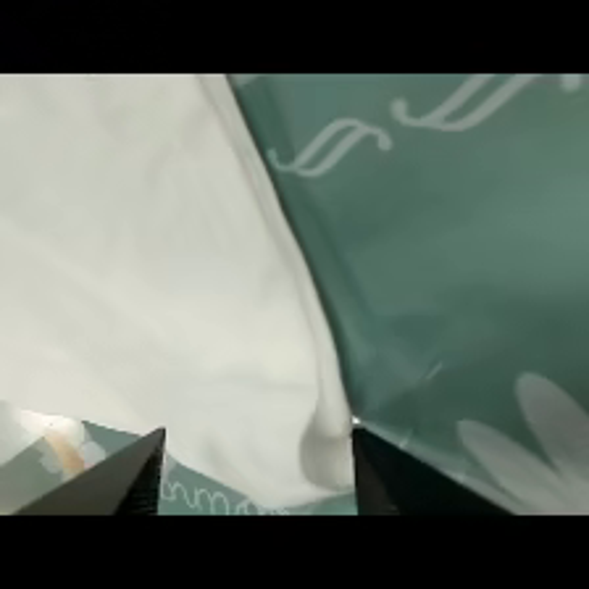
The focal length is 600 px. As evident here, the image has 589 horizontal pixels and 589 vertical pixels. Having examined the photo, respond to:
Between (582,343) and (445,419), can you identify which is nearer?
(582,343)

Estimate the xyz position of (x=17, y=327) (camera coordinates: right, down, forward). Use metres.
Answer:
(-0.107, 0.000, 0.270)

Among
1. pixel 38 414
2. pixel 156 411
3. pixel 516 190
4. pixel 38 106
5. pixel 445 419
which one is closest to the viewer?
pixel 516 190

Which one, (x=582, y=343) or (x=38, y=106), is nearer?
(x=582, y=343)

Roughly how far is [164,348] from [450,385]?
3.91 inches

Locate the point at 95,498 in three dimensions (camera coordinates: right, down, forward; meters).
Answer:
(-0.037, 0.039, 0.138)

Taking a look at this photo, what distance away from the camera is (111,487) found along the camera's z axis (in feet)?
0.475

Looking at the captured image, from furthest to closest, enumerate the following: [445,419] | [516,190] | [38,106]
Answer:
[38,106]
[445,419]
[516,190]

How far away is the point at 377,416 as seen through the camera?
0.488 feet

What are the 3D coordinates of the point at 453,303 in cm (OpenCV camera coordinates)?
(3.8, -0.5, 11.7)

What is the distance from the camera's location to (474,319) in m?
0.116

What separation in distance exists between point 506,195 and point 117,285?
0.424 ft

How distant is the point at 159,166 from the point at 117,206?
1.06 inches

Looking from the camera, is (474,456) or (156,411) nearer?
(474,456)

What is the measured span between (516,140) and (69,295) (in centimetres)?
16.8

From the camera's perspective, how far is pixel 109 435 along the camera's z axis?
0.276 m

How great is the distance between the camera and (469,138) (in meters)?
0.099

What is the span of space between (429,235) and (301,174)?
30mm

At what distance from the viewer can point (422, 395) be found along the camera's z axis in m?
0.135

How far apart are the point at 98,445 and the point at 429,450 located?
19.2 cm

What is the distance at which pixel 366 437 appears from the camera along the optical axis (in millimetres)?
165

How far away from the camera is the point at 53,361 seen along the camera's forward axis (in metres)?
0.266

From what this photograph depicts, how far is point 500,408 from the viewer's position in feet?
0.405
